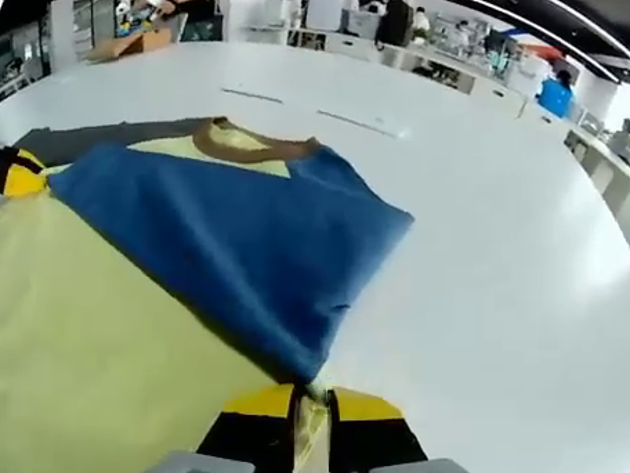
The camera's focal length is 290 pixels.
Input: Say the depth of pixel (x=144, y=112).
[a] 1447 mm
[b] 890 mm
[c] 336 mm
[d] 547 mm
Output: c
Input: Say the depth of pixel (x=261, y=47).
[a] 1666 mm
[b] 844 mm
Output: b
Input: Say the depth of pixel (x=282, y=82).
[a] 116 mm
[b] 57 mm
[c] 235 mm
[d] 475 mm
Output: d
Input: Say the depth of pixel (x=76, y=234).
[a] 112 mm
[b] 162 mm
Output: b
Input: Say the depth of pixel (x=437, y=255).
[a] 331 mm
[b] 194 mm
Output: b
